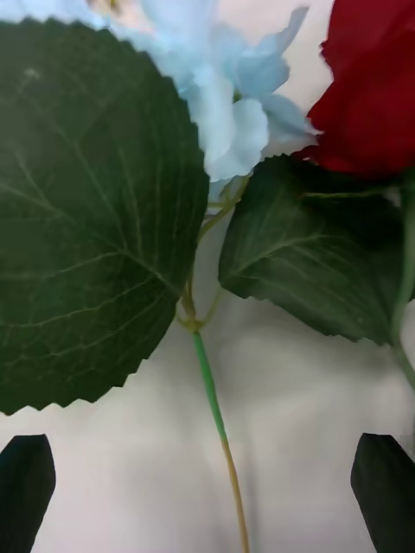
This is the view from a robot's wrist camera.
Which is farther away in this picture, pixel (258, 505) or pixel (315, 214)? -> pixel (258, 505)
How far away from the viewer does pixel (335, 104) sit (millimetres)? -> approx. 111 millimeters
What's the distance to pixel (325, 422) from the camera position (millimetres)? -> approx. 148 millimeters
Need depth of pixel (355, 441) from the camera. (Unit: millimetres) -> approx. 146 millimeters
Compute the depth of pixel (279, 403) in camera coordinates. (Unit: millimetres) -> approx. 151 millimeters
